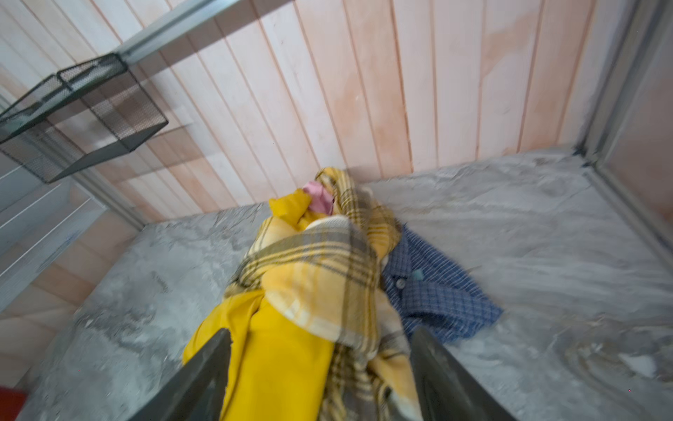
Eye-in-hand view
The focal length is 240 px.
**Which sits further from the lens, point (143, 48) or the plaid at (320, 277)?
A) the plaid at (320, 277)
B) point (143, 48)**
B

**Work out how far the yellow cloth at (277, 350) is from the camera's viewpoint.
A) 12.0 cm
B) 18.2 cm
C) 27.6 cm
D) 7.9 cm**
B

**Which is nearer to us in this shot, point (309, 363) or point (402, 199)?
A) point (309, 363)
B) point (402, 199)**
A

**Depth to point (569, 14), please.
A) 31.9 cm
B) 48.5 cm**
A

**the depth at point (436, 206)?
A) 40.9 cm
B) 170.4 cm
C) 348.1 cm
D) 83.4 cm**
A

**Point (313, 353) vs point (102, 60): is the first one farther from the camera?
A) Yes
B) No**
B

